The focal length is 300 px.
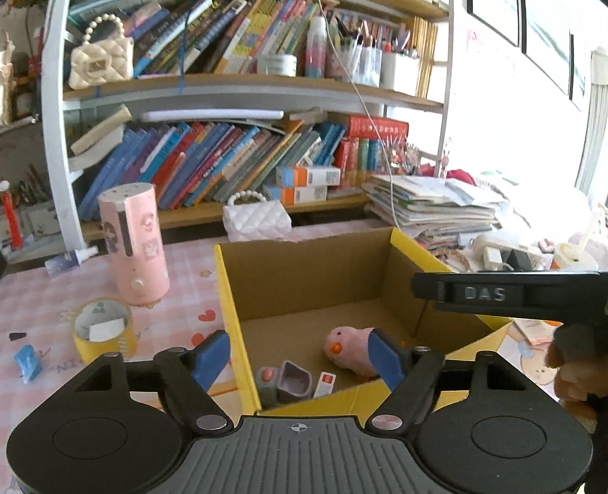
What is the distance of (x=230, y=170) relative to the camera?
64.6 cm

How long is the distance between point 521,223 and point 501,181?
0.235 m

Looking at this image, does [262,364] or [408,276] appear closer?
[262,364]

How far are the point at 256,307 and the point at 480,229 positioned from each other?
0.551 metres

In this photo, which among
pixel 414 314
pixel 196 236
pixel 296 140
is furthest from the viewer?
pixel 296 140

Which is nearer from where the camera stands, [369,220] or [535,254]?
[535,254]

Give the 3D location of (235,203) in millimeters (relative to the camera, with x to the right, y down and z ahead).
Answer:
(-154, -98, 656)

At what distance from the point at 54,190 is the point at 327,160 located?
62.5 centimetres

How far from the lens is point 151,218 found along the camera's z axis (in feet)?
1.187

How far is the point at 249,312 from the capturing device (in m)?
0.378

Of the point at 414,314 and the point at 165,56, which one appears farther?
the point at 165,56

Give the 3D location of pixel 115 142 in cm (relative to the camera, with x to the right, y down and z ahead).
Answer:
(-36.3, -20.8, 47.2)

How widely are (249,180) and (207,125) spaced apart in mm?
161

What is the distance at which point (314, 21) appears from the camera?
0.532 m

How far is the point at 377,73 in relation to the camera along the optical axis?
0.593 metres

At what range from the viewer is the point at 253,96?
26.34 inches

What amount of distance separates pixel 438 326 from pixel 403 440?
0.307 m

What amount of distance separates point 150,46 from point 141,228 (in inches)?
15.25

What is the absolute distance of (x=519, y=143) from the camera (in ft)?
4.580

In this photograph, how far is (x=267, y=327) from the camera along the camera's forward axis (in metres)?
0.377

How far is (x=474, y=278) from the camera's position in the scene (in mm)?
125

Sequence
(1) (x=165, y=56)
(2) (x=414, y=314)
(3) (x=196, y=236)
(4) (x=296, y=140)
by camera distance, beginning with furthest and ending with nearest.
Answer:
1. (4) (x=296, y=140)
2. (3) (x=196, y=236)
3. (1) (x=165, y=56)
4. (2) (x=414, y=314)

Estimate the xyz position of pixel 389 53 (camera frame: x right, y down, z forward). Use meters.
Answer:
(0.199, -0.455, 0.572)
